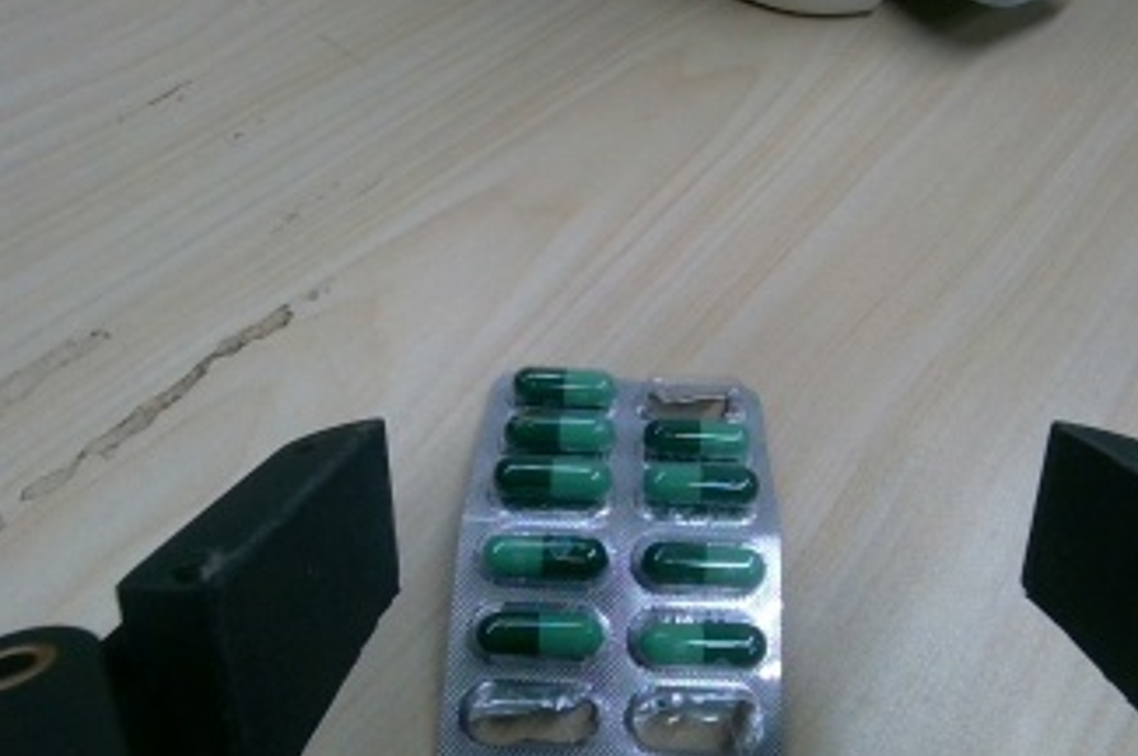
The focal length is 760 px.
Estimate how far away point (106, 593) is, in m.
0.137
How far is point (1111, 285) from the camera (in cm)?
19.3
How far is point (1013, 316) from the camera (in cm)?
18.5
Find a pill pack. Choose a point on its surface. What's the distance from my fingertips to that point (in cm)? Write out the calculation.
Where the fingertips would meet: pixel (709, 456), depth ≈ 11.4 cm
Pill pack: pixel (614, 624), depth ≈ 13.1 cm
Forward = object depth - fingertip depth = 13.1 - 11.4 = 1.7 cm
Right of the fingertips ≈ -1.5 cm
Down from the fingertips ≈ 3.0 cm
Total distance = sqrt(forward^2 + right^2 + down^2) = sqrt(1.7^2 + (-1.5)^2 + 3.0^2) = 3.8 cm
